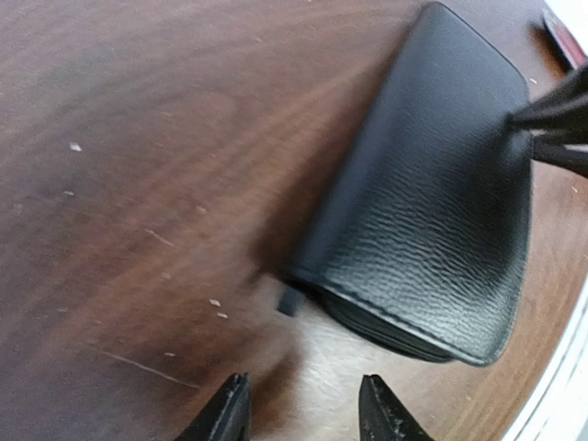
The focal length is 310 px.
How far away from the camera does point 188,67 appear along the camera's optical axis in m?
0.131

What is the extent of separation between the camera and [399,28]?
0.589 feet

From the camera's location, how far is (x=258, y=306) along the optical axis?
123mm

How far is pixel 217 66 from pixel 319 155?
0.225 ft

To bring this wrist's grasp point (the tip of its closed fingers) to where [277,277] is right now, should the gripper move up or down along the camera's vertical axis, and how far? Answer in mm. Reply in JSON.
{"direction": "up", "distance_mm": 33}

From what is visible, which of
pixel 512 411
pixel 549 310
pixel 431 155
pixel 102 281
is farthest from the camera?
pixel 549 310

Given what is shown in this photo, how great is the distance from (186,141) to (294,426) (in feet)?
0.439

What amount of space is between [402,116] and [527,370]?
0.194m

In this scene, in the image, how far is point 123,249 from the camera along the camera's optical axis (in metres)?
0.110

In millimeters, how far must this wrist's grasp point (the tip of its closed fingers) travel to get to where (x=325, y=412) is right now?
42

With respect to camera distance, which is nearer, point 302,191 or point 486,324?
point 486,324

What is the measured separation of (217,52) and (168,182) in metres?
0.074

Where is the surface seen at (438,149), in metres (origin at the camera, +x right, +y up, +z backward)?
(0.063, 0.037, -0.130)

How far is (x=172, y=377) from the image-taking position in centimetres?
10.7

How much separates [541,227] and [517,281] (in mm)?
115

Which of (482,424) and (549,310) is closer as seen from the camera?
(482,424)

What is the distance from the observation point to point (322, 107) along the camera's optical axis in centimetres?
14.8

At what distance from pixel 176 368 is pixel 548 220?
26.9 cm

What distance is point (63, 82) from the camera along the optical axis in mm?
111

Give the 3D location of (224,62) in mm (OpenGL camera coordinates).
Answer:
(-39, 84, -137)

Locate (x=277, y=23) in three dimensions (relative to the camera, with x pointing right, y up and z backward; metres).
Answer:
(-0.014, 0.119, -0.150)

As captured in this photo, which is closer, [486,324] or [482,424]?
[486,324]

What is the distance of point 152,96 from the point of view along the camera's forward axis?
0.405 ft

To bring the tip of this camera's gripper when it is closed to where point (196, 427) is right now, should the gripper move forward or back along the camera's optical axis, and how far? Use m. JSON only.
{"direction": "back", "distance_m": 0.032}

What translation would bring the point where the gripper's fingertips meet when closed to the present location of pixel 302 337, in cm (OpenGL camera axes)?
(-0.1, 0.7, -3.2)

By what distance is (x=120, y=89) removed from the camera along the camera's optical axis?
0.119 meters

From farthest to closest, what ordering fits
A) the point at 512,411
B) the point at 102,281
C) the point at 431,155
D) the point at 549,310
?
the point at 549,310 → the point at 512,411 → the point at 431,155 → the point at 102,281
